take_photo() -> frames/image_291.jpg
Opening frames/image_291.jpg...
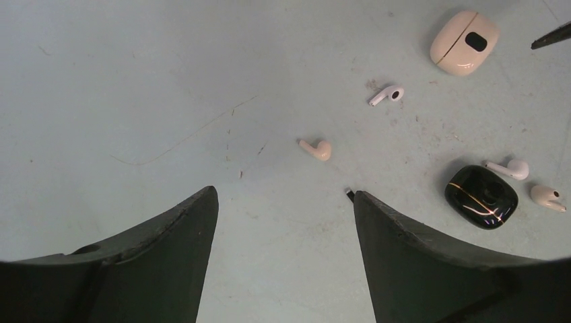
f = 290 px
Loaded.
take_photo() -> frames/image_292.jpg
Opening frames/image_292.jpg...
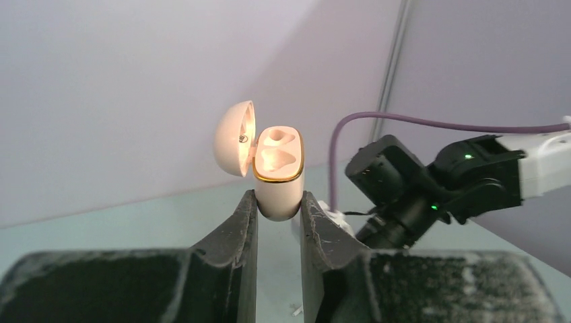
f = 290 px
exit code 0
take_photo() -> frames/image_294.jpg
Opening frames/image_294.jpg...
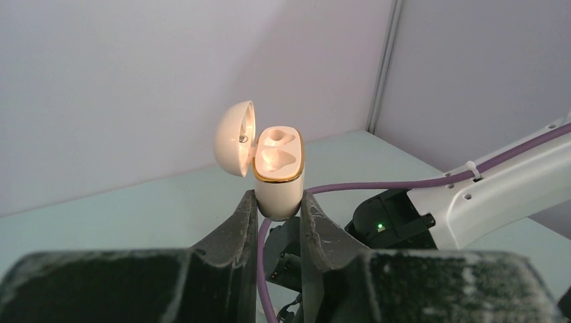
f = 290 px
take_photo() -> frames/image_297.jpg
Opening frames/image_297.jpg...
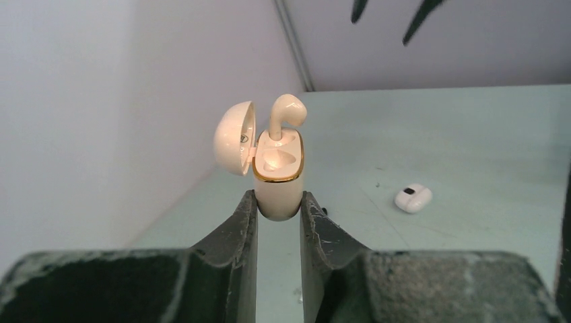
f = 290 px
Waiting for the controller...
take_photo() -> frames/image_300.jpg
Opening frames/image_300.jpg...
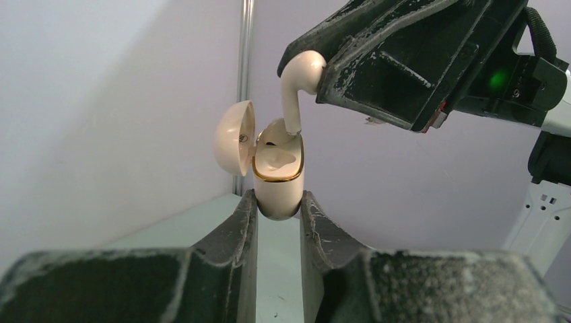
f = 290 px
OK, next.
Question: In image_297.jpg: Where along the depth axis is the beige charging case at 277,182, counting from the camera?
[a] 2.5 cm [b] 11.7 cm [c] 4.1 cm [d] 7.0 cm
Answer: [b]

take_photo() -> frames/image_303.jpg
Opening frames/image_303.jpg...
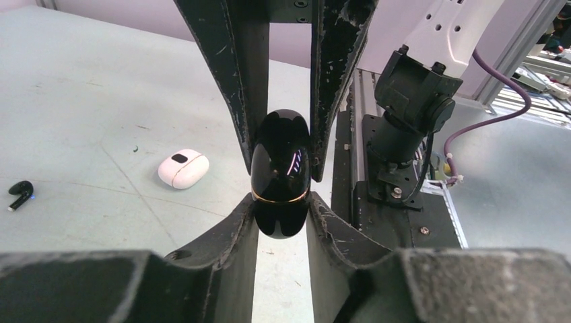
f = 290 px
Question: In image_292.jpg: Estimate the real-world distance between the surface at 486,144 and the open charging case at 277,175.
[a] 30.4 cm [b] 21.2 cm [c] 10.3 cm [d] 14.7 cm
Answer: [a]

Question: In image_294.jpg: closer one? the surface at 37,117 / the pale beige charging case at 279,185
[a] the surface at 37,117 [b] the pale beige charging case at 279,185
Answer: [b]

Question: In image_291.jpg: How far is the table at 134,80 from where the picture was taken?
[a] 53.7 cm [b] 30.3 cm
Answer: [b]

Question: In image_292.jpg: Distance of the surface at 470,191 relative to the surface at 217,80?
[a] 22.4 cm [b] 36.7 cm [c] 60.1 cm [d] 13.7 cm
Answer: [c]

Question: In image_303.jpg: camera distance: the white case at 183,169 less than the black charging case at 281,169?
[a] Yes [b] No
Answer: [b]

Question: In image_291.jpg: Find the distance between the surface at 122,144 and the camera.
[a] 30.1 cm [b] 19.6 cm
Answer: [a]

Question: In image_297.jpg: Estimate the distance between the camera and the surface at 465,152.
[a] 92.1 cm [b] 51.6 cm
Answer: [b]

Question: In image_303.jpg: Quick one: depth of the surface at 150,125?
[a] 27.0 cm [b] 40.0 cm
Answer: [b]

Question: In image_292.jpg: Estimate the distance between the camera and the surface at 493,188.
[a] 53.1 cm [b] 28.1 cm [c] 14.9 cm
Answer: [b]

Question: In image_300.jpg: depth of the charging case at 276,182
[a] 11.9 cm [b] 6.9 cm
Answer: [a]

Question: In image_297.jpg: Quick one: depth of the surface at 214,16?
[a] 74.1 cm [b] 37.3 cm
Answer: [a]

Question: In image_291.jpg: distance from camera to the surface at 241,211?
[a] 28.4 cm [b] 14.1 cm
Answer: [a]

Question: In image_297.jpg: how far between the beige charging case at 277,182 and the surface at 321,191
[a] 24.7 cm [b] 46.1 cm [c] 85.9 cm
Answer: [b]

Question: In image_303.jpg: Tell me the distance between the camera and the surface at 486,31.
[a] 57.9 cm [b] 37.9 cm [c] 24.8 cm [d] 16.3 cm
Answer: [a]

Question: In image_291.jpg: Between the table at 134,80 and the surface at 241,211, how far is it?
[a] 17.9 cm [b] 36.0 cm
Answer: [a]

